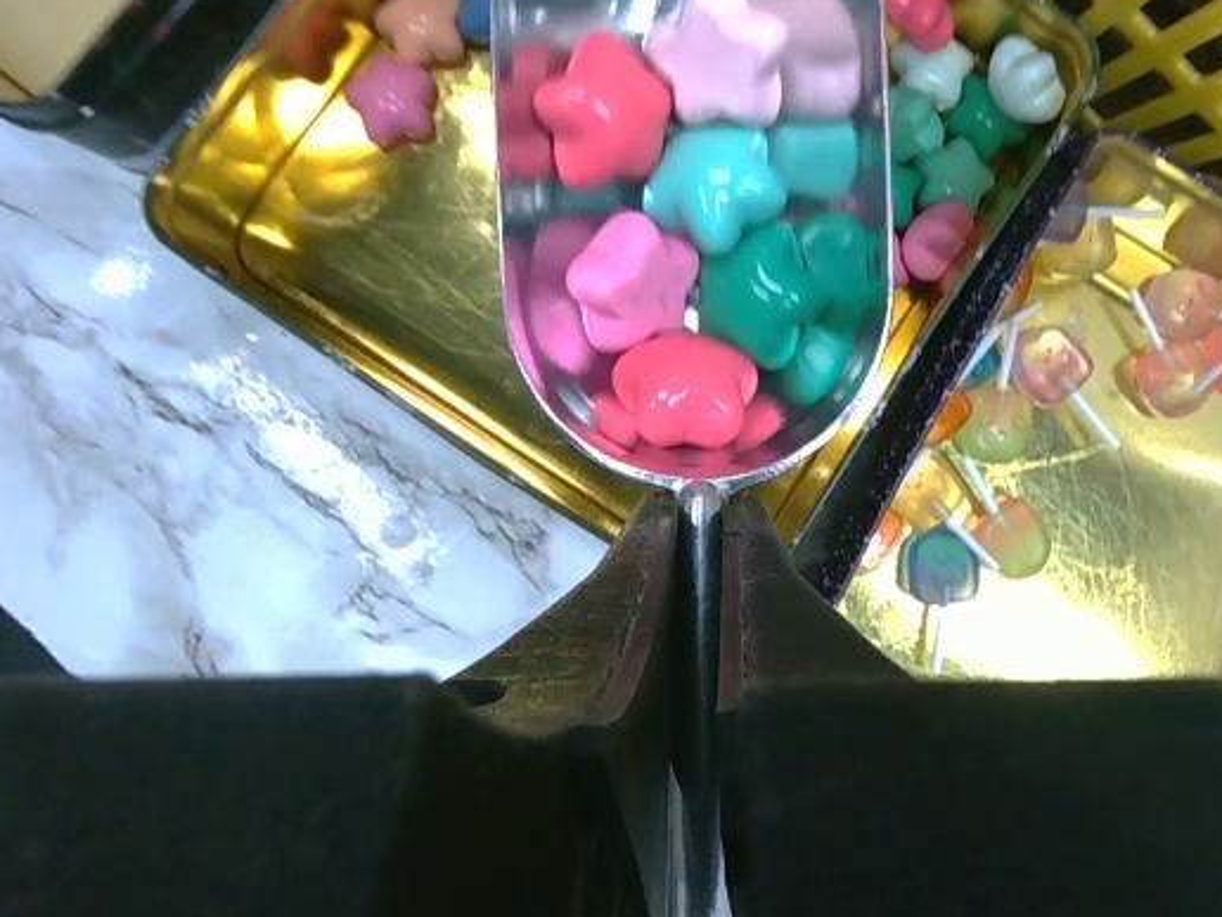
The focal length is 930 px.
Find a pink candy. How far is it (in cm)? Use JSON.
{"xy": [631, 280], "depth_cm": 13.4}
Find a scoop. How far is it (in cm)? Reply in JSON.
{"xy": [687, 39], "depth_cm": 13.4}
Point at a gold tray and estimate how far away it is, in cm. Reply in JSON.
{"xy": [1178, 524], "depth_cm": 28.0}
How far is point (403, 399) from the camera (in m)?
0.211
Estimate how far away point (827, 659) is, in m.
0.082
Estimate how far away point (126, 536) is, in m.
0.252
